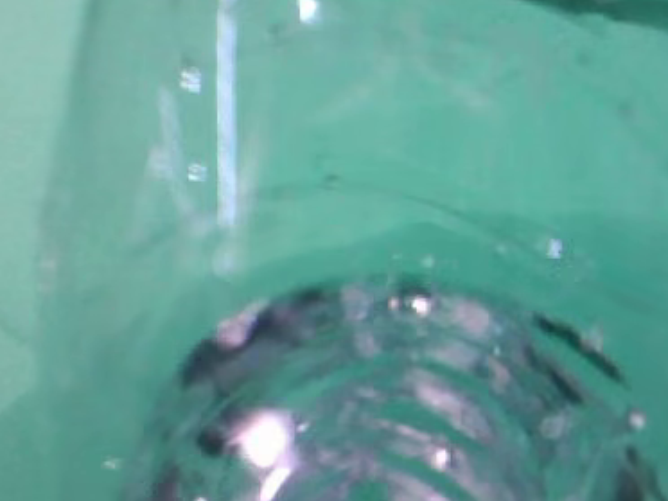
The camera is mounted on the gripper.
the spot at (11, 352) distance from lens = 25.8cm
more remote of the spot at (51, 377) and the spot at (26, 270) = the spot at (26, 270)
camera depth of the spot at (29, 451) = 22.5cm
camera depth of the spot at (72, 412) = 24.0cm
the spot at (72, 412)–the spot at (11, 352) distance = 3.2cm
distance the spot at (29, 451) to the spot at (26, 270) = 8.4cm
